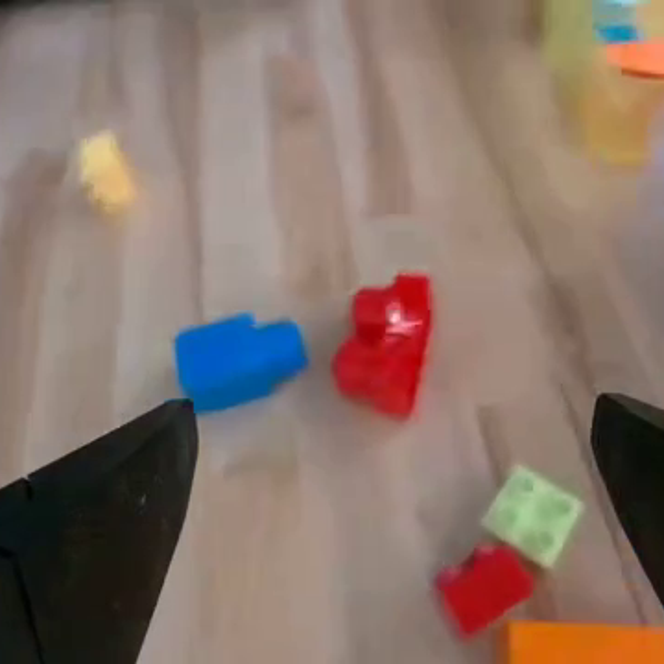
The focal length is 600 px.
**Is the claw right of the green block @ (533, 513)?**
nope

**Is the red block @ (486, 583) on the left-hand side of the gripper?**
nope

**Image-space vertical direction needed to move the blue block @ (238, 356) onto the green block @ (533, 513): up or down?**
down

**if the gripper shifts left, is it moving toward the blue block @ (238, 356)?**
yep

